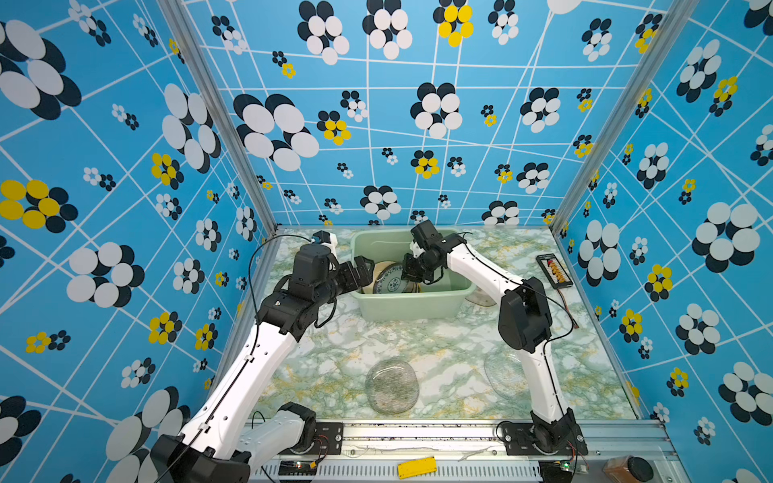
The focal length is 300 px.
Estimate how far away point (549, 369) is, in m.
0.614
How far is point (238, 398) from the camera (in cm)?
41.2
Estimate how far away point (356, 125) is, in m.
0.941
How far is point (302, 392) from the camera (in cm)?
82.9
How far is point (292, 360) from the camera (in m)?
0.886
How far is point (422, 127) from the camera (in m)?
0.943
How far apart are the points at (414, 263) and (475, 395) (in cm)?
40.4
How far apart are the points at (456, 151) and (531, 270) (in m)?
0.510
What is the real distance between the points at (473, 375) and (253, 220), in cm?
94.7
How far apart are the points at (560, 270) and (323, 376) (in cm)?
88.1
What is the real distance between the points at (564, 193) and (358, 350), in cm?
95.4
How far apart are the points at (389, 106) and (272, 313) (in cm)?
71.3
